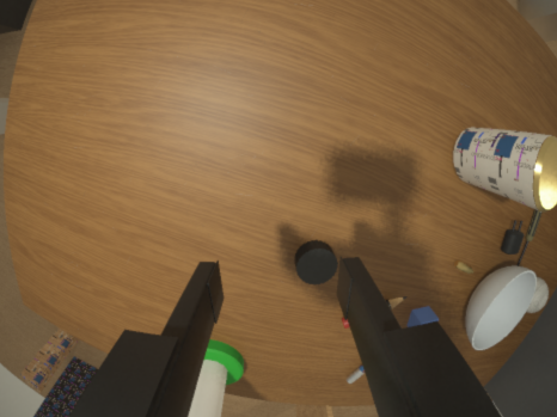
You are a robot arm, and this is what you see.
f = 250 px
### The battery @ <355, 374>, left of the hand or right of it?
right

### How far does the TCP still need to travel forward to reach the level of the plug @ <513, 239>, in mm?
124 millimetres

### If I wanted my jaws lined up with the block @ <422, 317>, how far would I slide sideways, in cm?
19.5 centimetres to the right

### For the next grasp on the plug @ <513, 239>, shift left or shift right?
right

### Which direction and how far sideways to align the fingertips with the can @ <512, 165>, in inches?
7.8 inches to the right

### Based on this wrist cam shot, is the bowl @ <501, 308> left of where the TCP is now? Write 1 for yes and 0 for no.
0

